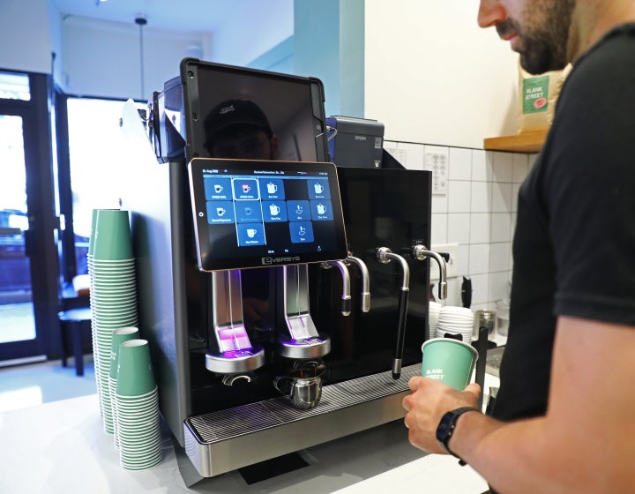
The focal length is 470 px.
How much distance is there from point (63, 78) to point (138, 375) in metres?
3.78

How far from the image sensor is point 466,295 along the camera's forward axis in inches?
60.9

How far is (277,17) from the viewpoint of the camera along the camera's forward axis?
301 centimetres

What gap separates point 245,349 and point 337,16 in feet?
3.23

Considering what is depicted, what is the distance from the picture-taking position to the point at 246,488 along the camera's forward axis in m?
0.80

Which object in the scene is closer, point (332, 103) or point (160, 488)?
point (160, 488)

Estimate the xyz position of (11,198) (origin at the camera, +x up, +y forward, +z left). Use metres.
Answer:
(0.36, 3.46, 2.23)

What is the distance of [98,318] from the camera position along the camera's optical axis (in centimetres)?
95

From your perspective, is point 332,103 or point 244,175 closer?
point 244,175

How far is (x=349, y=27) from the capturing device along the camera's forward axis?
1335 mm

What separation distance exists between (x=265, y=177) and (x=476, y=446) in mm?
511

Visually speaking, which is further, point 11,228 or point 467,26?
point 11,228

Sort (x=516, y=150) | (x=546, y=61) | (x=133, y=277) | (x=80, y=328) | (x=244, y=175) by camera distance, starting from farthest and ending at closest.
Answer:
(x=80, y=328), (x=516, y=150), (x=133, y=277), (x=244, y=175), (x=546, y=61)

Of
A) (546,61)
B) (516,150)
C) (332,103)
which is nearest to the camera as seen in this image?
(546,61)

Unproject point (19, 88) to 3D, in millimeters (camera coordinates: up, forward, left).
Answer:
(1125, 3371, 2116)

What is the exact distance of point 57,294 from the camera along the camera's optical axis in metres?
3.58

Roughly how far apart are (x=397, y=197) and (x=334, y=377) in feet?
1.30

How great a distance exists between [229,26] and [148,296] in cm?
364

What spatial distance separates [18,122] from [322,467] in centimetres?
356

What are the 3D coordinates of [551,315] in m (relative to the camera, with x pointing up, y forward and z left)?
(-0.07, 0.46, -0.23)

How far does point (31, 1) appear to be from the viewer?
3254mm

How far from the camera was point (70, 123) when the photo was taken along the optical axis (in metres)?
3.89

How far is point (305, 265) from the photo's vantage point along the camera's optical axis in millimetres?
859
